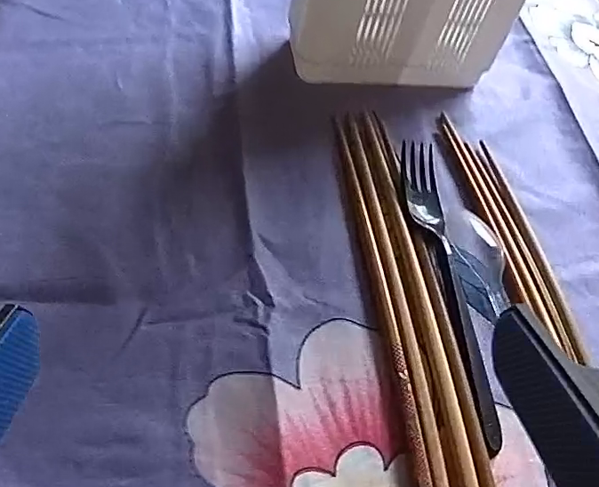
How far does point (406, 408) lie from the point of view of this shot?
approximately 23.4 cm
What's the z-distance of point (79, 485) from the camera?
approximately 19.4 cm
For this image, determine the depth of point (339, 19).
approximately 28.8 cm
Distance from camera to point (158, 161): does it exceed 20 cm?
yes
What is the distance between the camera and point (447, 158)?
approximately 32.0 cm
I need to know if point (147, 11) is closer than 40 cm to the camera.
yes
